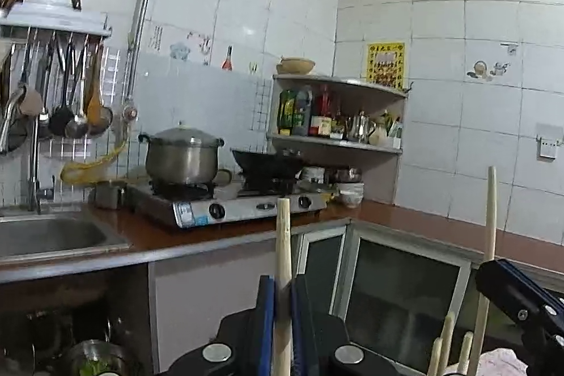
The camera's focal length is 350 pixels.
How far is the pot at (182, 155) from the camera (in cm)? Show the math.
Physical size: about 18.9 cm
Edges: (181, 125), (181, 184)
Apparent size = 184 - 125 = 59 px
Depth = focal length * physical size / apparent size = 350 * 18.9 / 59 = 112.1 cm
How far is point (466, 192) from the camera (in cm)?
164.5
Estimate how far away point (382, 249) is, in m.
1.397
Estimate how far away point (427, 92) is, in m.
1.746
